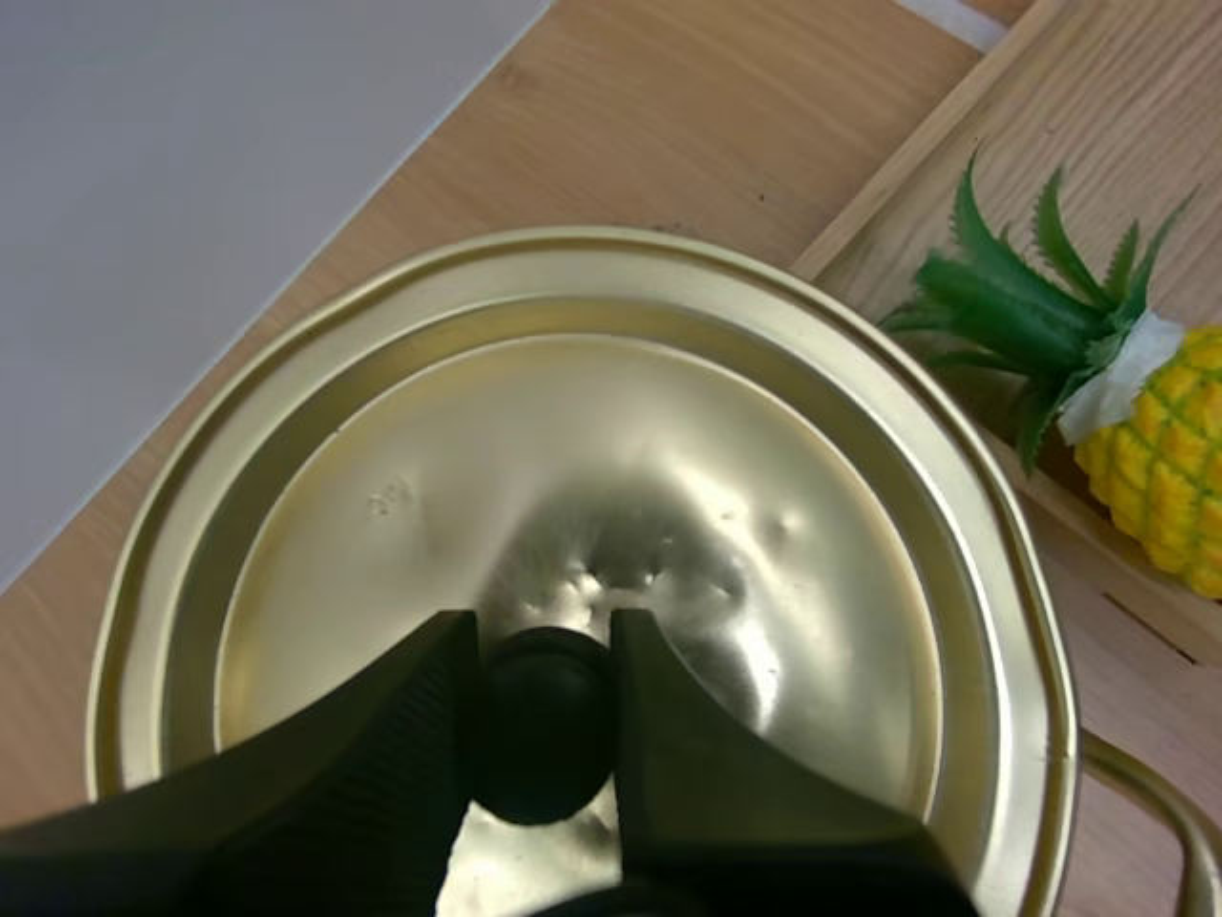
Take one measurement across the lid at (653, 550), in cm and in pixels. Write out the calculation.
True size ≈ 16.0 cm
Edge pixels: (157, 484), (1047, 604)
Size in the image = √((1047 − 157)² + (604 − 484)²) = 898 px
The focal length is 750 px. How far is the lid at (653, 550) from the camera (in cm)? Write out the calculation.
Depth = focal length × true size ÷ size in the image = 750 × 16.0 ÷ 898 = 13.4 cm
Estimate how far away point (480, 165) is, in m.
0.28
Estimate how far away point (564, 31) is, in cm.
28.4
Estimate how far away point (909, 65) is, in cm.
25.9
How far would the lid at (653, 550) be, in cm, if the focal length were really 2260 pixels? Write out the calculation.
Depth = focal length × true size ÷ size in the image = 2260 × 16.0 ÷ 898 = 40.3 cm
